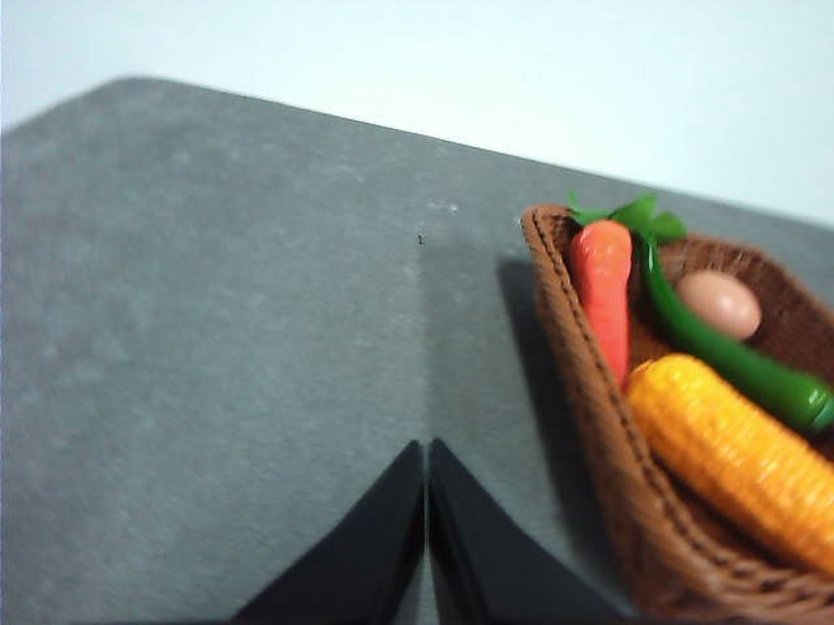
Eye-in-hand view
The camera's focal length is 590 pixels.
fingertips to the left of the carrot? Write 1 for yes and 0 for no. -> 1
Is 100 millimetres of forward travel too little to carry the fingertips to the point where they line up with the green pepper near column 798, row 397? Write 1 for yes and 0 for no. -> 1
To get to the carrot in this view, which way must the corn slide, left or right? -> left
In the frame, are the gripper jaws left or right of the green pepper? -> left
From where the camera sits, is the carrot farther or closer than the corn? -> farther
